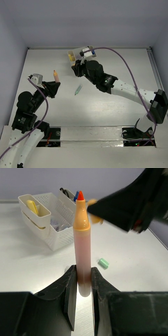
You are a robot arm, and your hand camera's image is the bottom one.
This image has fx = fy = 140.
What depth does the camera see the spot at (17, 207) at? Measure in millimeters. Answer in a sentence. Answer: The depth of the spot at (17, 207) is 601 mm.
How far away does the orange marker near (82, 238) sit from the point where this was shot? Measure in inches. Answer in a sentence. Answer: Relative to the camera, the orange marker near (82, 238) sits at a depth of 4.2 in.
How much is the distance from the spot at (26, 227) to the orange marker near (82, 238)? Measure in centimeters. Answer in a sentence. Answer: In the real scene, the spot at (26, 227) and the orange marker near (82, 238) are separated by 50.0 cm, point to point.
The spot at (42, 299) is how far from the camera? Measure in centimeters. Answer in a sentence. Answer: Seen from the camera, the spot at (42, 299) lies at a depth of 4.0 cm.
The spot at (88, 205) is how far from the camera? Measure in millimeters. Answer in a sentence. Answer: The range from the camera to the spot at (88, 205) is 227 mm.
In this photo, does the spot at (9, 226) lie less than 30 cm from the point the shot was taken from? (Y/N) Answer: N
